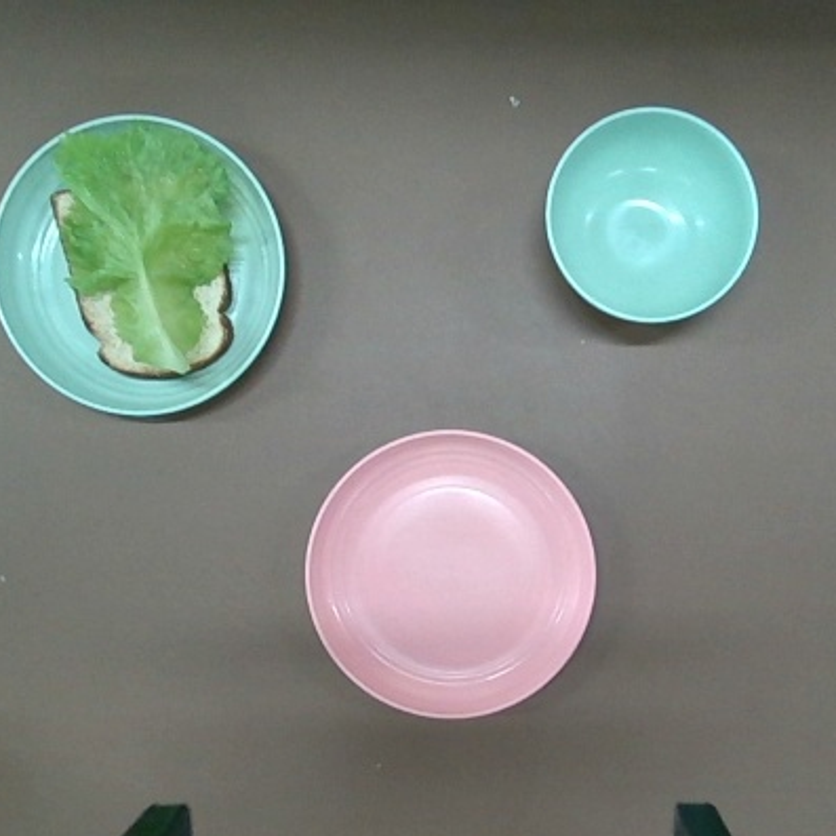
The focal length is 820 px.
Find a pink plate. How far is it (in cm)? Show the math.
Pixel: (449, 552)
Endpoints: (306, 574), (594, 574)
Span in the image = 594 − 306 = 288 px
Physical span ≈ 19.6 cm
Depth = focal length × physical span / span in the image = 820 × 19.6 / 288 = 55.8 cm
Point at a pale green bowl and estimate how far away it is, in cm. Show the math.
Pixel: (651, 198)
Endpoints: (651, 108), (651, 321)
Span in the image = 321 − 108 = 213 px
Physical span ≈ 13.4 cm
Depth = focal length × physical span / span in the image = 820 × 13.4 / 213 = 51.6 cm
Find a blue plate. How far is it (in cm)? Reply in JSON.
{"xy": [28, 268], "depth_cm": 55.5}
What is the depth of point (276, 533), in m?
0.581
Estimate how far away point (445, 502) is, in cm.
57.5
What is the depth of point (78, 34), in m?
0.558
